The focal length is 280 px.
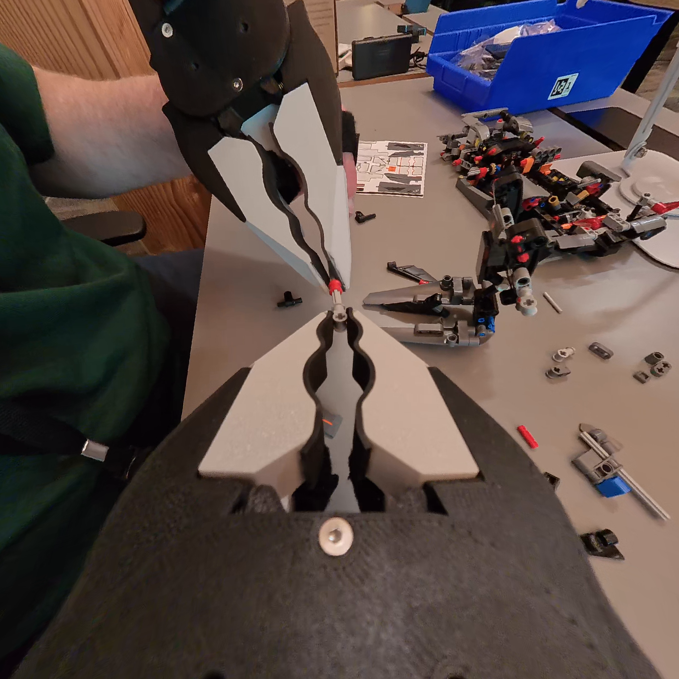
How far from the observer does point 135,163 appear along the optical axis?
0.262 metres

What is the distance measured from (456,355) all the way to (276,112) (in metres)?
0.209

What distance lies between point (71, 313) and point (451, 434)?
213 millimetres

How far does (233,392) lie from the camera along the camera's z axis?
0.084 m

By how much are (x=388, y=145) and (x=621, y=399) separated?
45.4 centimetres

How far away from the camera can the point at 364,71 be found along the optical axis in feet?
2.022

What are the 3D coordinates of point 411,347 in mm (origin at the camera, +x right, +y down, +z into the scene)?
(62, 7, 245)

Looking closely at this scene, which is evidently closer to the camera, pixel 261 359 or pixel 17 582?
pixel 261 359

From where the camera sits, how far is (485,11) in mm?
527

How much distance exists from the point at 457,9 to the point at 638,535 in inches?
130.12

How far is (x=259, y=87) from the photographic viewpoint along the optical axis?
14.4 cm

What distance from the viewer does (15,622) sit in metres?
0.163

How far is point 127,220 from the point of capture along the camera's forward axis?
490mm

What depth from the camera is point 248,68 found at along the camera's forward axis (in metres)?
0.139

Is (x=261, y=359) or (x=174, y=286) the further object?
(x=174, y=286)

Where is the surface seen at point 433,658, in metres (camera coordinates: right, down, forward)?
(0.012, 0.042, 0.038)

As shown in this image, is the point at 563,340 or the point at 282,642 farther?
the point at 563,340

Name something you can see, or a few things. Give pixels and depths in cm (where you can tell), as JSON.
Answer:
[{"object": "light grey connector", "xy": [340, 318]}, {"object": "sticker sheet", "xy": [391, 169], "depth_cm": 41.7}, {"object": "red bush", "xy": [334, 285], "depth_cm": 16.3}]
